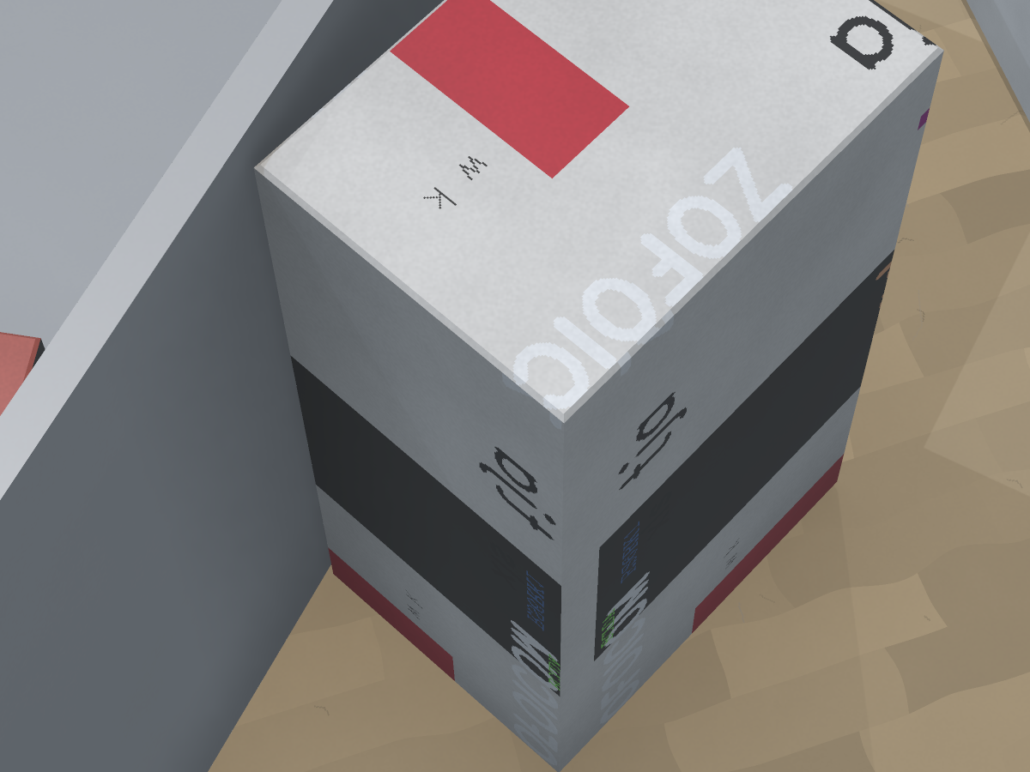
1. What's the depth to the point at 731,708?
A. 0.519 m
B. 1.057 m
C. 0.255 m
A
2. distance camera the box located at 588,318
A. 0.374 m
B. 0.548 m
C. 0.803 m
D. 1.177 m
A
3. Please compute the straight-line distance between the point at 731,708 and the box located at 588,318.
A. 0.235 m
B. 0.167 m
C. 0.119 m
B
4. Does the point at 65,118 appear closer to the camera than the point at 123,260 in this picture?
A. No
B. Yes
A
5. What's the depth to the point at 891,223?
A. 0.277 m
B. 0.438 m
B
